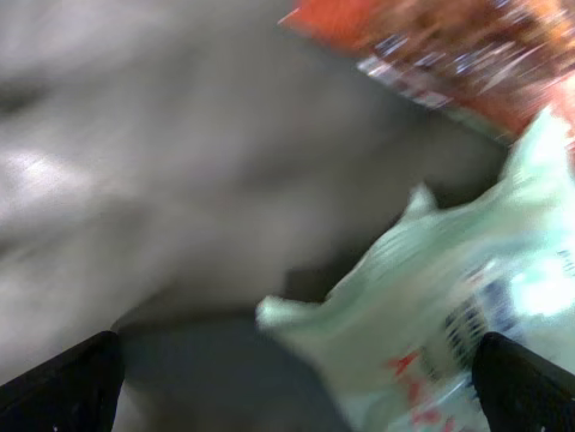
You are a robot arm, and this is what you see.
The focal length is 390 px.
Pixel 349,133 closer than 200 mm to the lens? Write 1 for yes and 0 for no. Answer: 1
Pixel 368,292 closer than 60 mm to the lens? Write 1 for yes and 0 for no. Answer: 0
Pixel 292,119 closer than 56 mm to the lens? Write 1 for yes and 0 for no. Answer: 0
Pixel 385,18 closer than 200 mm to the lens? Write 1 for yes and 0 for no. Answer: 1
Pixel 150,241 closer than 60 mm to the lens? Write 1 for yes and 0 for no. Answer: 0
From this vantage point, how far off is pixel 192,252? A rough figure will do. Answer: 9 cm or so.
